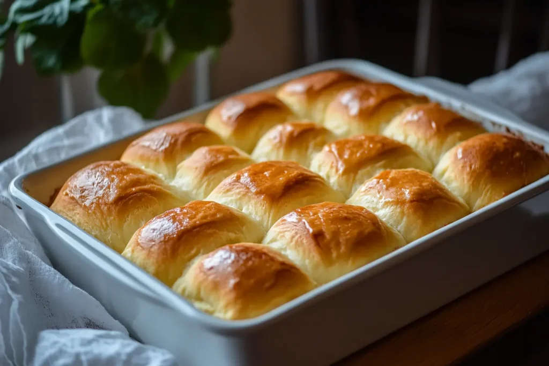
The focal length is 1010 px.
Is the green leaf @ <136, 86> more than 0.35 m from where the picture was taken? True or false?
true
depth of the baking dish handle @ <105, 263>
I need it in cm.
54.3
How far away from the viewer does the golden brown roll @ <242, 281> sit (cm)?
51.6
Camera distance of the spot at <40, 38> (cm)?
71.4
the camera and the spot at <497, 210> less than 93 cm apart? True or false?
true
